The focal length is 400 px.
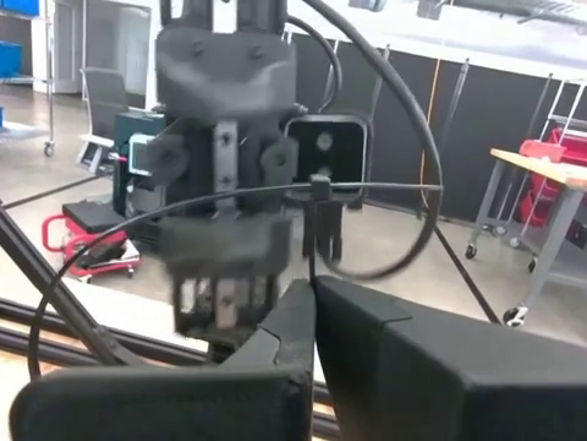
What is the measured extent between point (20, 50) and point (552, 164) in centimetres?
456.1

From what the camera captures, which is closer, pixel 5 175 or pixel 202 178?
pixel 202 178

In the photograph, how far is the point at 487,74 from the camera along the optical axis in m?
3.936

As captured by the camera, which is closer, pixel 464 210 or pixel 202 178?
pixel 202 178

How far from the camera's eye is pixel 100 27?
4.369 metres

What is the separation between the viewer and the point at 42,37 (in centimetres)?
405.7

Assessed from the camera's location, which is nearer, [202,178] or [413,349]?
[413,349]

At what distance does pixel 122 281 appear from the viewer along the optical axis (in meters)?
2.248

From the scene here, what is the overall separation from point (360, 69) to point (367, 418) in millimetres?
4071

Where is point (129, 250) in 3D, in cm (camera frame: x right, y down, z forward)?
(-102.6, 18.7, 240.6)

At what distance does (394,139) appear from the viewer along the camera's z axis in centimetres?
393.6

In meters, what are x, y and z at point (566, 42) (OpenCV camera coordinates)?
(2.643, -1.725, 3.932)

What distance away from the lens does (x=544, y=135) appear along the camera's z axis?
399.2 centimetres

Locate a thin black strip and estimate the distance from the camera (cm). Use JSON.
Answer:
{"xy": [248, 190], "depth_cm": 19.5}

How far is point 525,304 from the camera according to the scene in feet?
8.585

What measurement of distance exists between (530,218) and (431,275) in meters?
1.577

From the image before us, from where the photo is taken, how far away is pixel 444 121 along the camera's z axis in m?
4.105

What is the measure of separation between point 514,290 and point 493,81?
6.821ft
